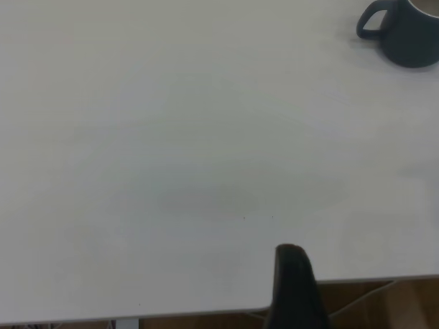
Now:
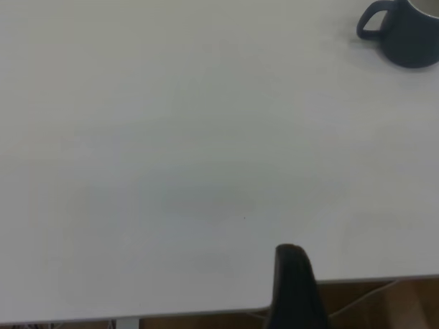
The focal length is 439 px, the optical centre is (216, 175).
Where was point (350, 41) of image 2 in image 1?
[350, 41]
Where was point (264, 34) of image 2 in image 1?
[263, 33]
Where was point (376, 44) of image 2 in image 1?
[376, 43]
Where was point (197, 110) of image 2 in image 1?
[197, 110]
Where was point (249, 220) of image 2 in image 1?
[249, 220]
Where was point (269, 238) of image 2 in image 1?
[268, 238]
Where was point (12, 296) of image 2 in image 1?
[11, 296]
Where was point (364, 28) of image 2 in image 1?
[364, 27]
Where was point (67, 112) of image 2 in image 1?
[67, 111]
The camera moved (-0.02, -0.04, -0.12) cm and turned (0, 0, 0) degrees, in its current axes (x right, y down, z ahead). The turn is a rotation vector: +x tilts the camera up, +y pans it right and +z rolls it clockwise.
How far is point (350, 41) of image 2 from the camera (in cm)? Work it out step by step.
In image 1: (350, 41)
Lens distortion: small
Corrected for the turn = (350, 41) rotated by (0, 0, 0) degrees = (350, 41)
Shift in x = 350 - 350 = 0 px, too small to triangulate
Depth ≈ 58.7 cm
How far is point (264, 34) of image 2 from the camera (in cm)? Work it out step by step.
In image 1: (263, 33)
Lens distortion: small
Corrected for the turn = (263, 33) rotated by (0, 0, 0) degrees = (263, 33)
Shift in x = 263 - 264 = -1 px, too small to triangulate
Depth ≈ 59.2 cm
